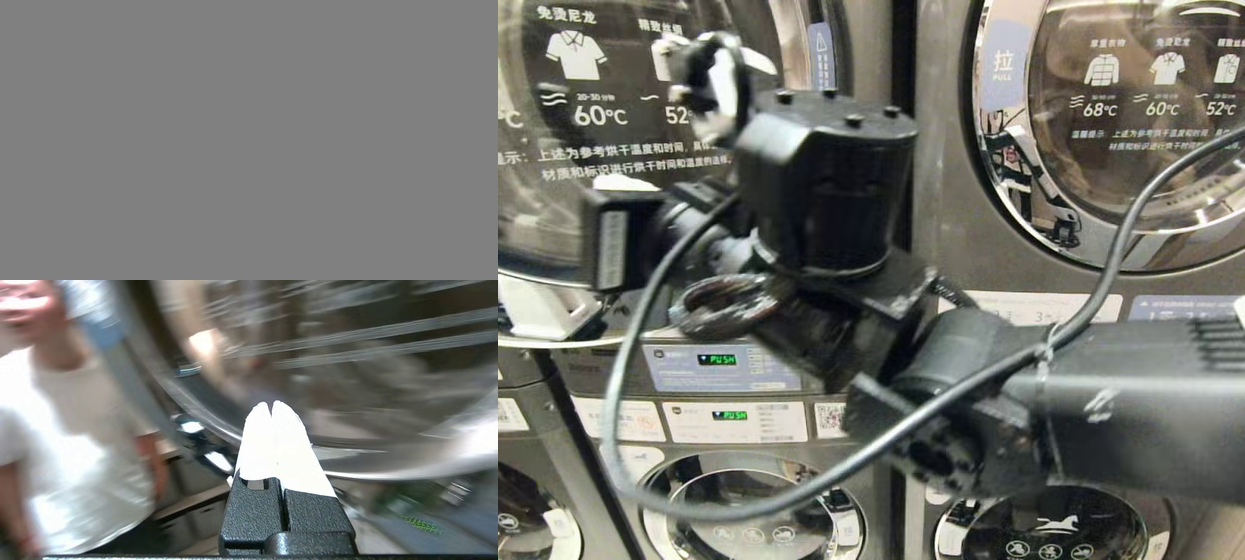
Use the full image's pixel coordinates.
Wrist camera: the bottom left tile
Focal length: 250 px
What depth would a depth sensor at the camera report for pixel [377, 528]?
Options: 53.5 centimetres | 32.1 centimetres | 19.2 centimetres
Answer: 53.5 centimetres
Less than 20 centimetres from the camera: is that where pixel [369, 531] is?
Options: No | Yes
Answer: No
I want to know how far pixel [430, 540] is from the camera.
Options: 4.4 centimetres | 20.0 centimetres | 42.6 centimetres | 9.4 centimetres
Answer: 42.6 centimetres
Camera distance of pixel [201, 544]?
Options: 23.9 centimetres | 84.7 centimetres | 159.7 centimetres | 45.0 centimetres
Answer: 159.7 centimetres
